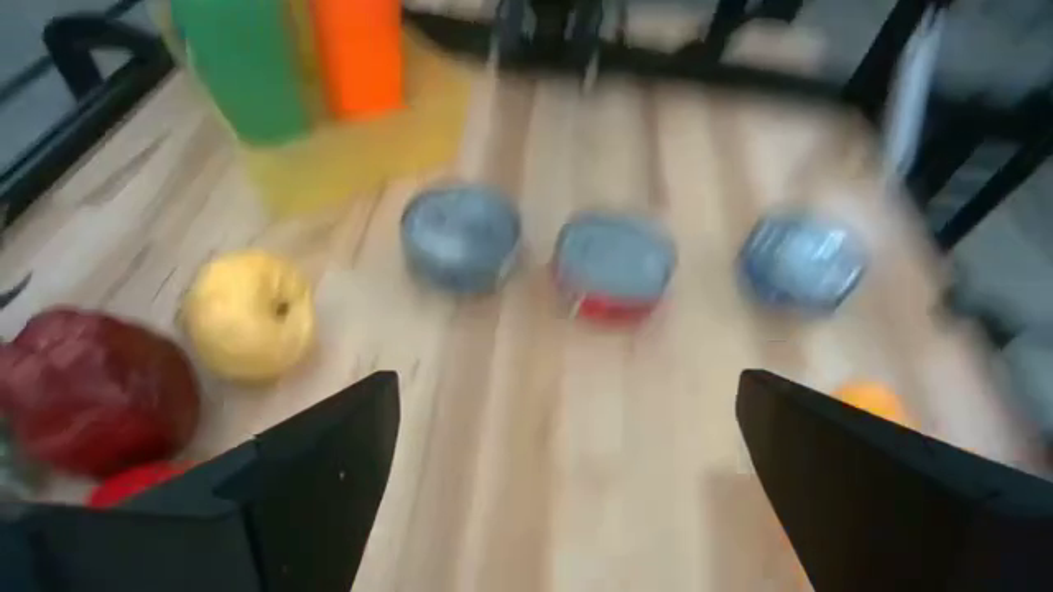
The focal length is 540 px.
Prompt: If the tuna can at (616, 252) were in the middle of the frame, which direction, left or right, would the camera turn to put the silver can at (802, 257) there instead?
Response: Right.

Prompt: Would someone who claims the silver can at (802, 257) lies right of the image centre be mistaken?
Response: No.

